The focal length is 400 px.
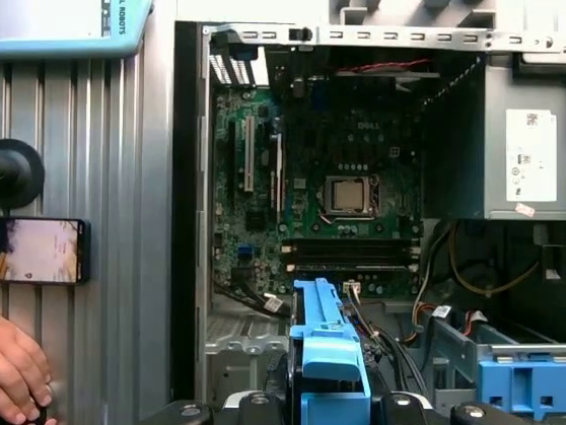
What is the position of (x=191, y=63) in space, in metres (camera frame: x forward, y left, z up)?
(0.320, 0.072, 0.118)

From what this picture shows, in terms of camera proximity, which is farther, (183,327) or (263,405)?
(183,327)

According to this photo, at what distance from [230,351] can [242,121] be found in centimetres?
26.3

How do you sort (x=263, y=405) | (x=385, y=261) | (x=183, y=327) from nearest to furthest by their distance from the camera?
(x=263, y=405) < (x=183, y=327) < (x=385, y=261)

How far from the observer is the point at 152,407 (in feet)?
1.605

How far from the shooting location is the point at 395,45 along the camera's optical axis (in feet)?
1.039

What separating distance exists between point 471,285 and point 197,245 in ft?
1.118

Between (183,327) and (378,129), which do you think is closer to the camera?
(183,327)

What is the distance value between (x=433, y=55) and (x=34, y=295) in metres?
0.510

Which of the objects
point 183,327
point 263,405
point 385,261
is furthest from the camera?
point 385,261

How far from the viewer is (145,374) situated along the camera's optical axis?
489mm

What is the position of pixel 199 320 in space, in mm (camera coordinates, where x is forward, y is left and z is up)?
(320, 66, -85)

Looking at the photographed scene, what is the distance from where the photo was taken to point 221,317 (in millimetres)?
441

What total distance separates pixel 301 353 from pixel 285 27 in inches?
10.50

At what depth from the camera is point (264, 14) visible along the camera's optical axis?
48.8cm

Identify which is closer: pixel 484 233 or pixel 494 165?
pixel 494 165

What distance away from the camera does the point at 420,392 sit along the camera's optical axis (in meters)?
0.380

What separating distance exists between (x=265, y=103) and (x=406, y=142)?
173 millimetres

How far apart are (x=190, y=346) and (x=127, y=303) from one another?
0.209 meters

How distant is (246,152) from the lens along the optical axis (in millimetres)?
461

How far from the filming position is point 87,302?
1.606ft

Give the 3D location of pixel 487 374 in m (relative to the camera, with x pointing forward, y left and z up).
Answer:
(0.317, -0.167, -0.132)

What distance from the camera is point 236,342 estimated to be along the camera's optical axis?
0.332 m
